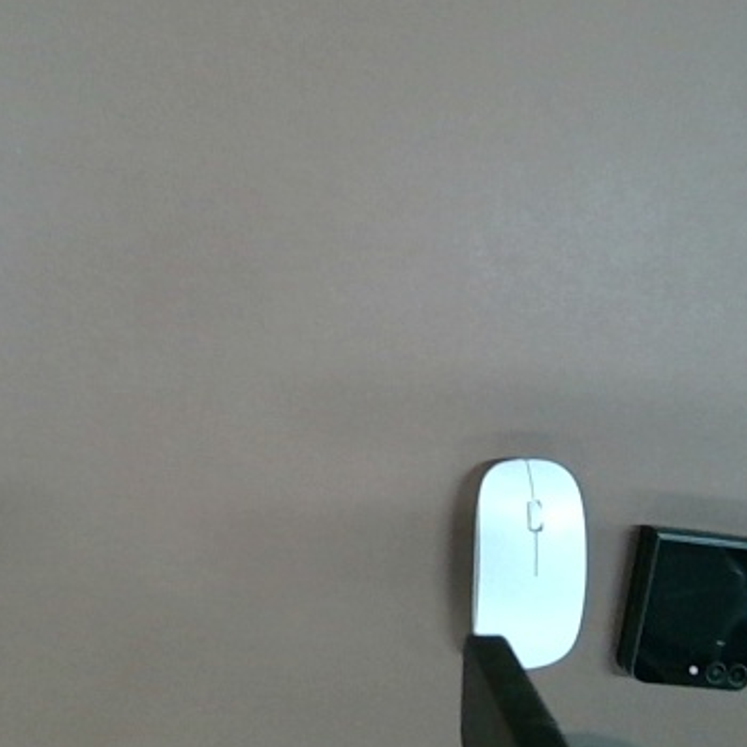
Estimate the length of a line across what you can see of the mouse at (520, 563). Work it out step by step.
True size ≈ 5.9 cm
Edges: (471, 562), (584, 565)
Apparent size = √((584 - 471)² + (565 - 562)²) = 113 px
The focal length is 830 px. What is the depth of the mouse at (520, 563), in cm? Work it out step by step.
Distance = focal length · true size / apparent size = 830 · 5.9 / 113 = 43.3 cm
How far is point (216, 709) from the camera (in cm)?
42.9
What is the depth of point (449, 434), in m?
0.43
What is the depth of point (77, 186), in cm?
39.8
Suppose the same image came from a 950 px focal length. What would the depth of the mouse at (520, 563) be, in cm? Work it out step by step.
Distance = focal length · true size / apparent size = 950 · 5.9 / 113 = 49.6 cm
